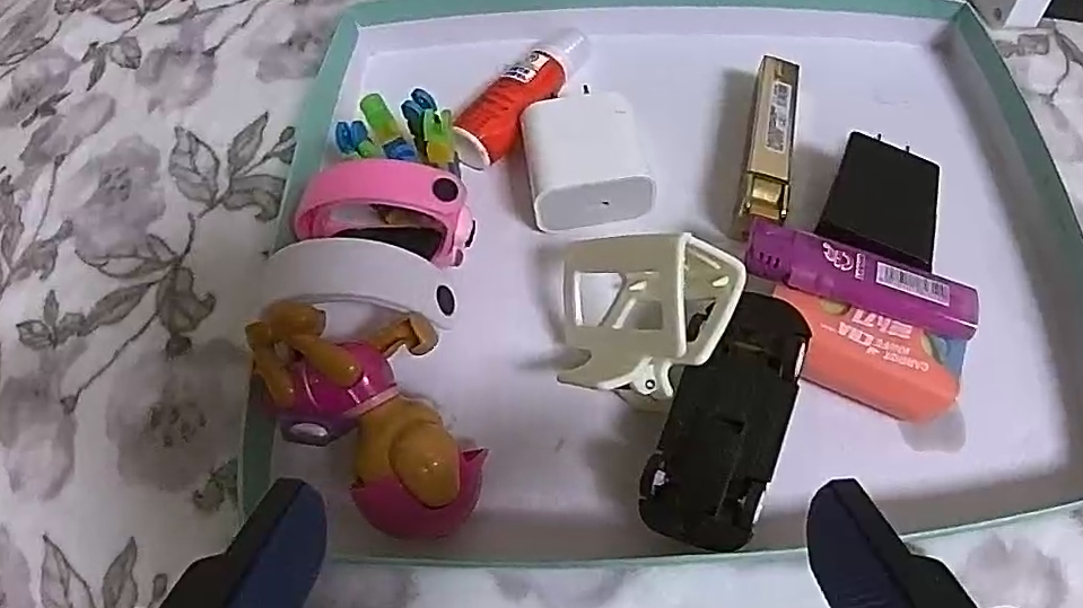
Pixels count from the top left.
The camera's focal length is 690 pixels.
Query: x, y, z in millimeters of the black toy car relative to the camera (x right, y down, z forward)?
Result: (39, 48, 179)
